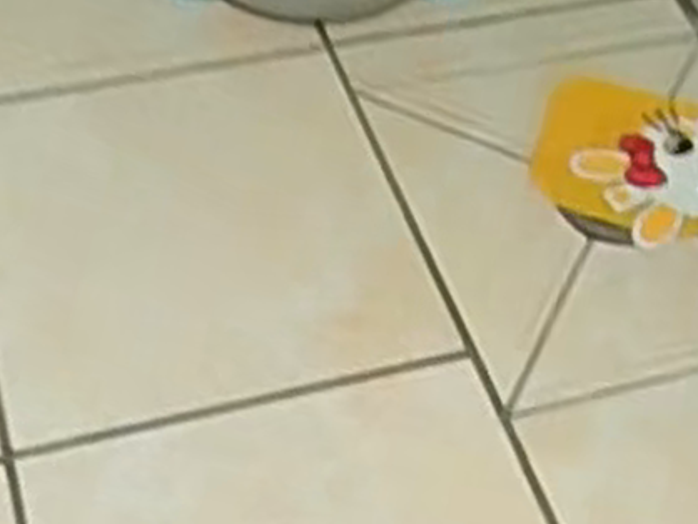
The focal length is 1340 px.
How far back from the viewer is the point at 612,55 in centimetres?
111.2

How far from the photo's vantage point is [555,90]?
1.084 m

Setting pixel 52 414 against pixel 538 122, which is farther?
pixel 538 122

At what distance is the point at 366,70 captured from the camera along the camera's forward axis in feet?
3.508

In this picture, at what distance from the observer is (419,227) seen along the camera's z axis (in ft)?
3.135

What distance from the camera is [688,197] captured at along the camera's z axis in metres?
1.005

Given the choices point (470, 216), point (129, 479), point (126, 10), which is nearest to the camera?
point (129, 479)

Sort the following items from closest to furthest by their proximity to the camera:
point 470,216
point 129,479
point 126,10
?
point 129,479
point 470,216
point 126,10

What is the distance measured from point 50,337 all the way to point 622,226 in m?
0.421

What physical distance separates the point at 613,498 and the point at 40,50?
1.849ft

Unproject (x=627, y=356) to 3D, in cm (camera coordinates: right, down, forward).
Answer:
(18.4, 6.3, 89.6)

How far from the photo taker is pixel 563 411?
0.867 metres

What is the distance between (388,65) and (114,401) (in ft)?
1.266

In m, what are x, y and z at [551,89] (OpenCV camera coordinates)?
(0.163, -0.139, 1.085)

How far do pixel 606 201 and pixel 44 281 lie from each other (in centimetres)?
41.8

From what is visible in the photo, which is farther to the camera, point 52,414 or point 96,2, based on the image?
point 96,2

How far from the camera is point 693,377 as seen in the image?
87.9 cm

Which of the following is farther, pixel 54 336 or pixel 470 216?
pixel 470 216

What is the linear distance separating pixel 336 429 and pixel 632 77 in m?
0.429

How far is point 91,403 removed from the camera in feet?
2.749

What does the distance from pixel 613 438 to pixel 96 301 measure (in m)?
0.341

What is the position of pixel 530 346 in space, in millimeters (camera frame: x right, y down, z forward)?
(121, 56, 900)

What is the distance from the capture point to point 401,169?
100.8cm
